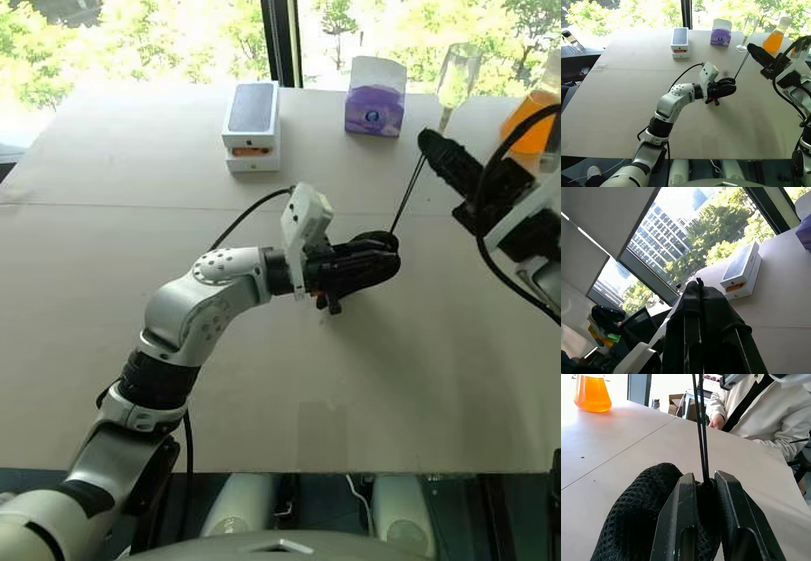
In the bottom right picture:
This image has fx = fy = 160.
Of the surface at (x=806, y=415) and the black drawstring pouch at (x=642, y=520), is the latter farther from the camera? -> No.
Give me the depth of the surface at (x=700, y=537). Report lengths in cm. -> Approximately 7.8 cm.
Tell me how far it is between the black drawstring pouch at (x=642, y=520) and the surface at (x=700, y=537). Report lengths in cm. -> Approximately 3.2 cm.
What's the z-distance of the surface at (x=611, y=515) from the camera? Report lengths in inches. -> Approximately 3.4 in.
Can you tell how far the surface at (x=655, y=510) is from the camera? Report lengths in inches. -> Approximately 3.6 in.
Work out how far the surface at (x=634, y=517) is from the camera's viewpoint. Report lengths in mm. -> Approximately 87 mm.
